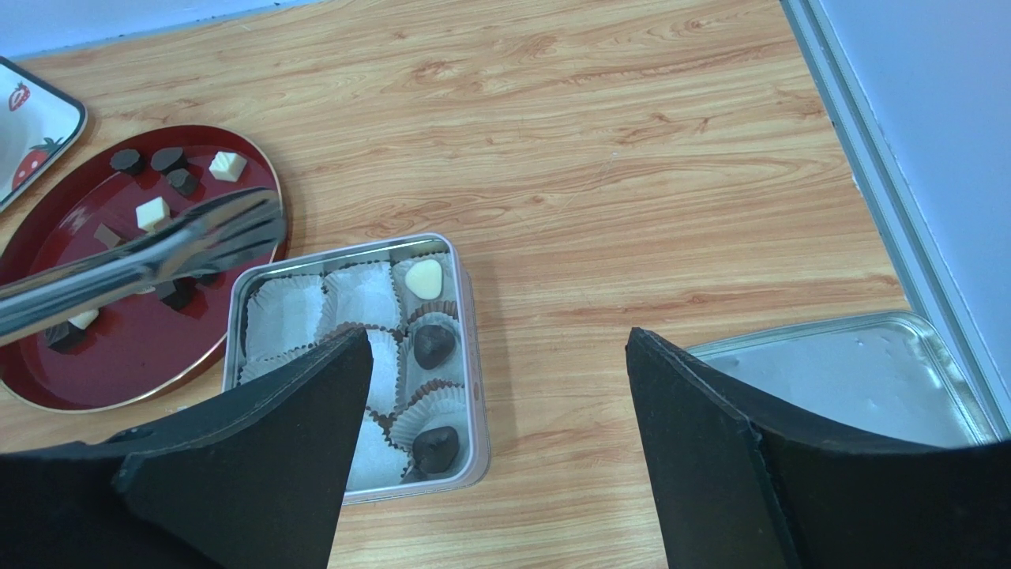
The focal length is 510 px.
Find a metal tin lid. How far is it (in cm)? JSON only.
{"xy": [854, 378], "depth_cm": 35.3}
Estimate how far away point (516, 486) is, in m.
0.362
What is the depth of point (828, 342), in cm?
36.4
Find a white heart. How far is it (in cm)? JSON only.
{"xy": [423, 279], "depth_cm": 41.3}
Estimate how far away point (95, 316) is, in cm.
46.8
